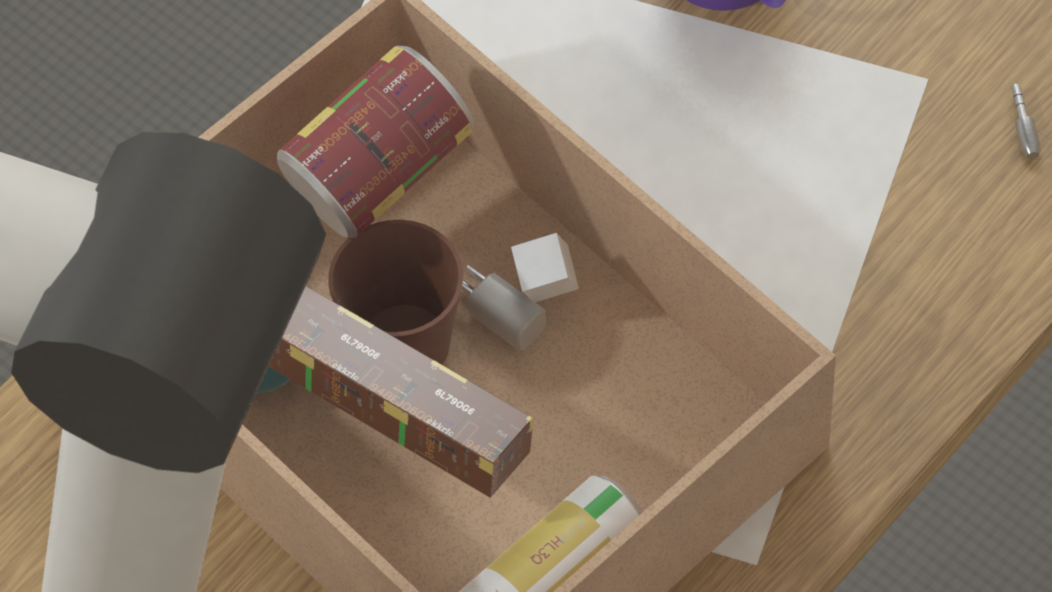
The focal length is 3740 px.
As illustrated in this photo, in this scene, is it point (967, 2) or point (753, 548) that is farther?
point (967, 2)

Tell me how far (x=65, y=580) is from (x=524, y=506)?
513mm

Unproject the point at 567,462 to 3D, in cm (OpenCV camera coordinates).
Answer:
(2.7, 10.7, 241.2)

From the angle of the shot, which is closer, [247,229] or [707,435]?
[247,229]

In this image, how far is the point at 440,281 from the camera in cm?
243.2

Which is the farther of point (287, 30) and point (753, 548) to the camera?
point (287, 30)

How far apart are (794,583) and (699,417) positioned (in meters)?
0.13

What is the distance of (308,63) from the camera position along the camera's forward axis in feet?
7.99

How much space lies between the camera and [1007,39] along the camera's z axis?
256.9 centimetres

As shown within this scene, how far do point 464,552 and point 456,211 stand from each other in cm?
25.5

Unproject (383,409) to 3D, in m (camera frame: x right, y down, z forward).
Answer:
(-0.088, 0.071, 2.319)

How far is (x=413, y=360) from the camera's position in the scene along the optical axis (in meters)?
2.33

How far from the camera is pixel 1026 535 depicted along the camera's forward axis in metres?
3.42

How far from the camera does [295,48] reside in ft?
12.18

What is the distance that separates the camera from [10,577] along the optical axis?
238.7 cm

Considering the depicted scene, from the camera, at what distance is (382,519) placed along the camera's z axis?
94.32 inches

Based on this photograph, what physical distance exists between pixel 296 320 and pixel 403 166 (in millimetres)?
121
